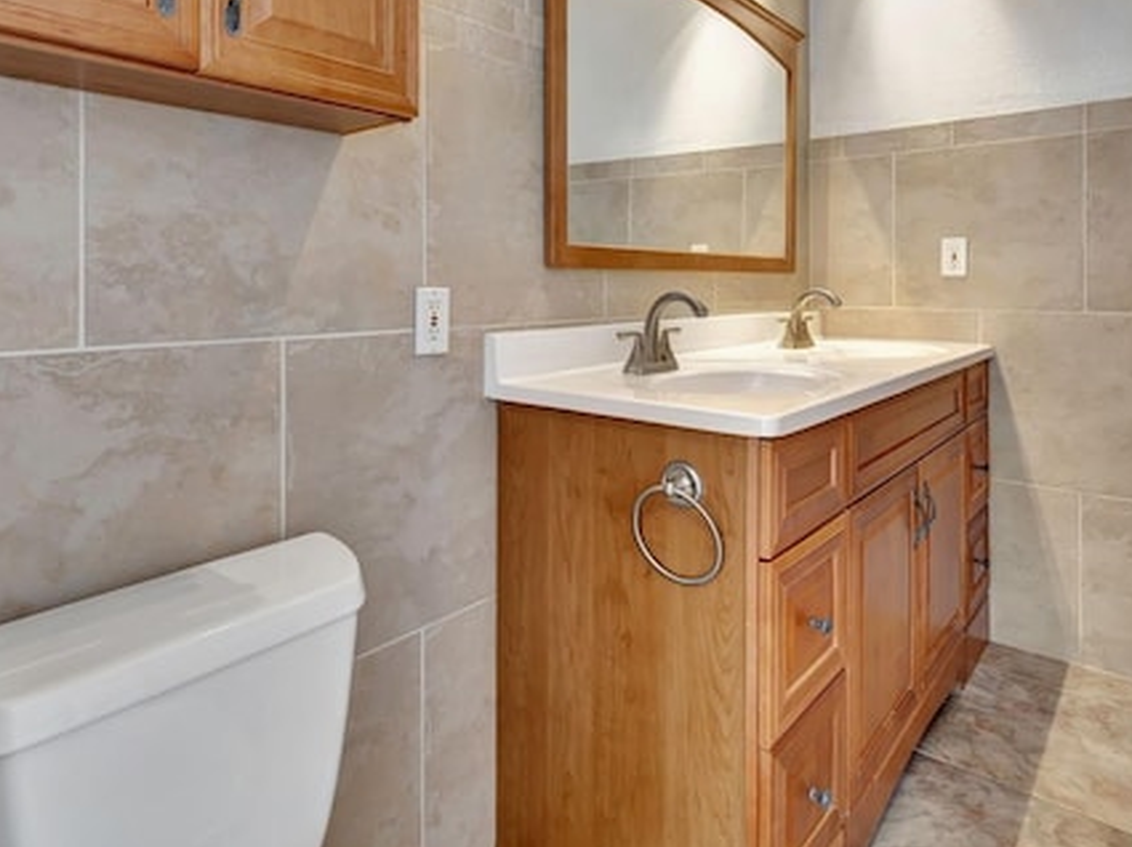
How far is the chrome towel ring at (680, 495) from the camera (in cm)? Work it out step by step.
Edges: (678, 460), (678, 585)
Real size: about 18.7 cm
Size in the image = 585 - 460 = 125 px
Focal length: about 760 px
Depth = focal length * real size / size in the image = 760 * 18.7 / 125 = 113.7 cm
